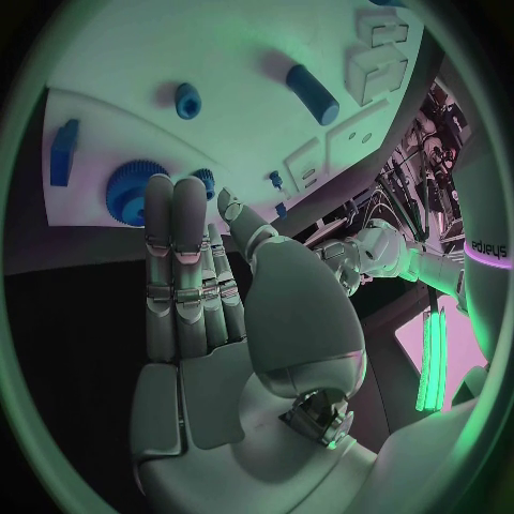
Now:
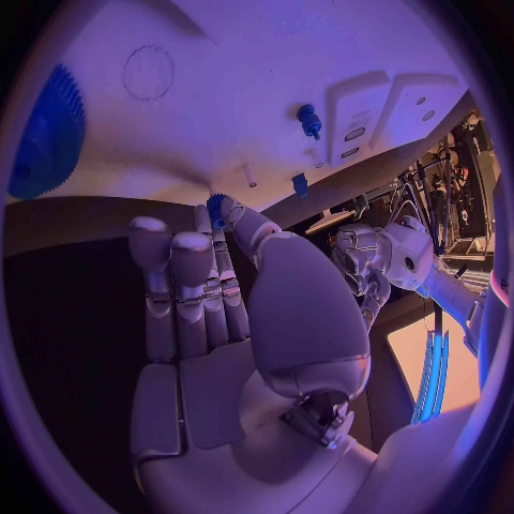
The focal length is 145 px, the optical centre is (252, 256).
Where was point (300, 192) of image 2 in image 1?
[282, 215]
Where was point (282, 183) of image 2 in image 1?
[268, 211]
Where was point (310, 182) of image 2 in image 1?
[288, 208]
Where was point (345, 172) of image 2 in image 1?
[316, 193]
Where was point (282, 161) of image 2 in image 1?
[265, 199]
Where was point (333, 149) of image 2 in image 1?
[297, 185]
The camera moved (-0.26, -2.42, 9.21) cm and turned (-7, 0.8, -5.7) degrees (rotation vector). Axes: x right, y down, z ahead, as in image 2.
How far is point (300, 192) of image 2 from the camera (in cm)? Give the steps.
Match in image 1: (282, 215)
Lens distortion: too large to triangulate
Depth ≈ 18.3 cm
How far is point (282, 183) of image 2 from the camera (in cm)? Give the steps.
Match in image 1: (268, 211)
Lens distortion: too large to triangulate
Depth ≈ 19.1 cm
